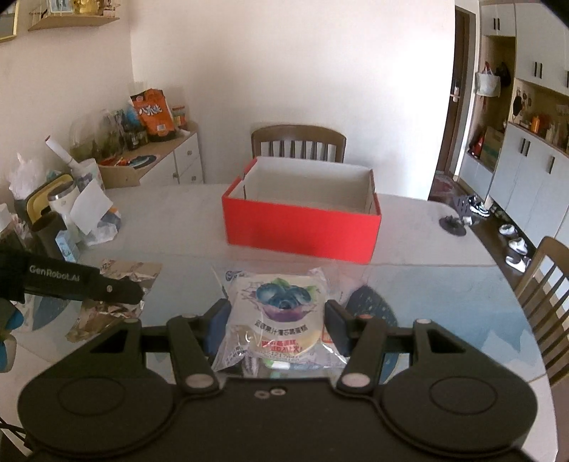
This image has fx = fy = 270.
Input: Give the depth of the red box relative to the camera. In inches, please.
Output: 17.3
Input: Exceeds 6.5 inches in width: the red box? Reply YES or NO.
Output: YES
